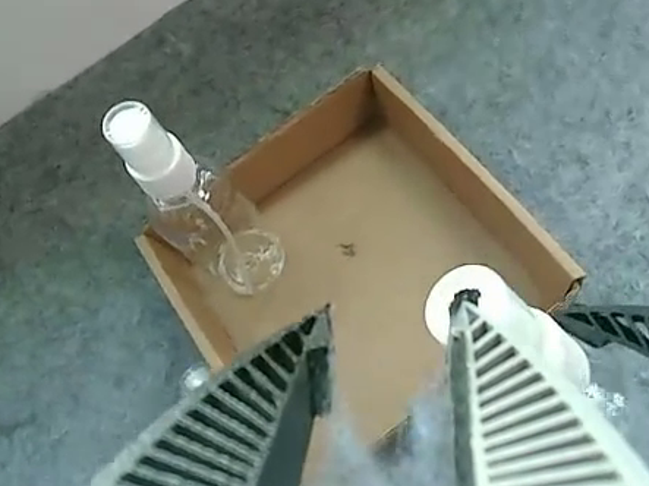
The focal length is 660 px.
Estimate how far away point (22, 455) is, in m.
0.335
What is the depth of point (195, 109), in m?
0.392
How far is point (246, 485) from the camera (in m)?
0.090
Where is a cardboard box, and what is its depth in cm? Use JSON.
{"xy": [478, 170], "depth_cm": 29.2}
